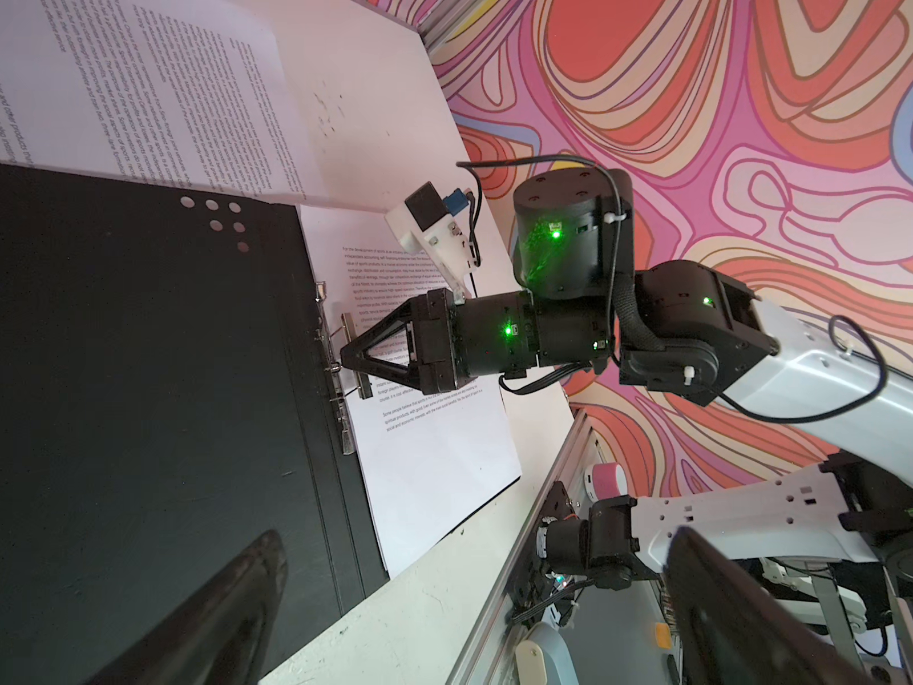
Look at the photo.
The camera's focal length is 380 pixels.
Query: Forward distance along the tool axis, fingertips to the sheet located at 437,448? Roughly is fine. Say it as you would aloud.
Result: two hundred sixty-five millimetres
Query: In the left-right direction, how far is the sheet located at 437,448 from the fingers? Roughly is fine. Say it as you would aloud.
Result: thirty-six millimetres to the left
